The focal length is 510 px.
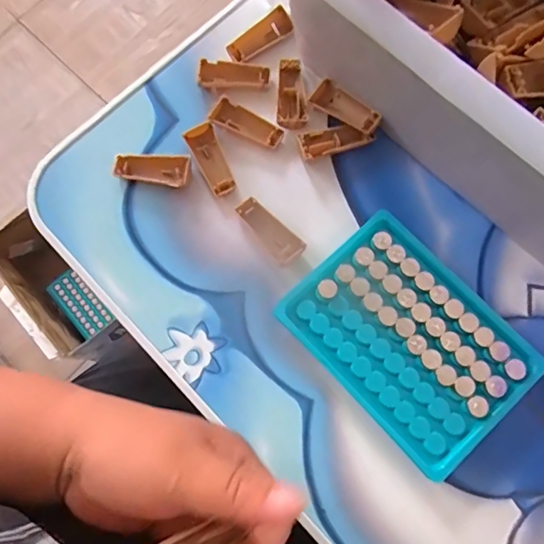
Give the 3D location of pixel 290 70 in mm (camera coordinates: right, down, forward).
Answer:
(13, -138, 347)

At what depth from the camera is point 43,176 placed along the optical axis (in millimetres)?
339

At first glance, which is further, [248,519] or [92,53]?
[92,53]

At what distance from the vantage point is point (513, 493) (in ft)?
0.932

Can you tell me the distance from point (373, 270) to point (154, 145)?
0.559ft

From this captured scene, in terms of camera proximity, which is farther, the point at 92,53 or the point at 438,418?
the point at 92,53

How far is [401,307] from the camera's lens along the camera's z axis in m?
0.299

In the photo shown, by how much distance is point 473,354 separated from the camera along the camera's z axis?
290 millimetres

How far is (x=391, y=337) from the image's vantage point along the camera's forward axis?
0.975ft

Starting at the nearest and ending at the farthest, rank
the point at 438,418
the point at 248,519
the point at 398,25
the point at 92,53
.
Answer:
the point at 248,519, the point at 398,25, the point at 438,418, the point at 92,53

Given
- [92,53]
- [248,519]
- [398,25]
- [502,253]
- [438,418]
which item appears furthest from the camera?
[92,53]

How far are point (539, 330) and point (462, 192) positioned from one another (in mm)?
98

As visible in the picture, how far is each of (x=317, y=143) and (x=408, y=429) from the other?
0.604 feet

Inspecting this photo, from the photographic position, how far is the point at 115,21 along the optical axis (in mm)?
1030

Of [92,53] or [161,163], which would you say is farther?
[92,53]

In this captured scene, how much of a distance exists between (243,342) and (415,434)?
11.3 cm

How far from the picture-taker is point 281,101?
0.342 m

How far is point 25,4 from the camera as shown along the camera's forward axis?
1.059 meters

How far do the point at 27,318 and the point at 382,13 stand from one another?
662 mm

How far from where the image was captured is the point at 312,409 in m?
0.299

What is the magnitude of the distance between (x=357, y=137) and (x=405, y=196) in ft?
0.166

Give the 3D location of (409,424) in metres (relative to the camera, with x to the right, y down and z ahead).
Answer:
(0.078, 0.086, 0.287)

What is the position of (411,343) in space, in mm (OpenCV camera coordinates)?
(81, 42, 294)
